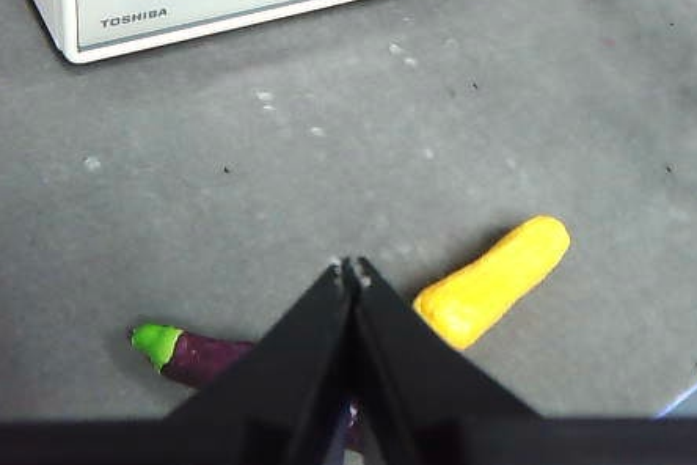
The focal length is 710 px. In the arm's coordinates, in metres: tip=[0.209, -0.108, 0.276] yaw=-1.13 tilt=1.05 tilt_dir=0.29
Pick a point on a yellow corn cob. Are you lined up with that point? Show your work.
Yellow corn cob: pixel (462, 305)
Going straight down, the gripper lands: below the image
Error right in the image: about 0.124 m
Error up in the image: about 0.124 m
Image right, in the arm's axes = (cos(yaw), sin(yaw)) = (cos(-1.13), sin(-1.13)) = (0.427, -0.904)
Image up, in the arm's axes = (-sin(yaw), cos(yaw)) = (0.904, 0.427)
Move = error right * image right + error up * image up = 0.124 * (0.427, -0.904) + 0.124 * (0.904, 0.427) = (0.165, -0.059) m
Goal = tip + move = (0.209, -0.108) + (0.165, -0.059) = (0.374, -0.167) m
Distance to move = sqrt(0.165^2 + (-0.059)^2) = 0.175 m
Lined up (within 0.02 m)? 0.175 >= 0.02, so no
